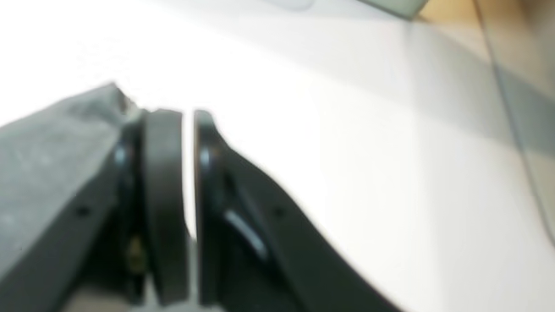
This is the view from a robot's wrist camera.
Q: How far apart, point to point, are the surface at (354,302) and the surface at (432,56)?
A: 17.6 inches
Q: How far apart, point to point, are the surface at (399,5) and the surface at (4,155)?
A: 16.2 inches
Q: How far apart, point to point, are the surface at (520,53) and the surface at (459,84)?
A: 5.0 inches
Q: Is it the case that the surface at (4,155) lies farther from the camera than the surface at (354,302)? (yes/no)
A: Yes
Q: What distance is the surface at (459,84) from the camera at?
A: 18.4 inches
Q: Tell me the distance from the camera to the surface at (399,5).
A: 19.9 inches
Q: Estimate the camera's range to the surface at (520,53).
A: 21.7 inches
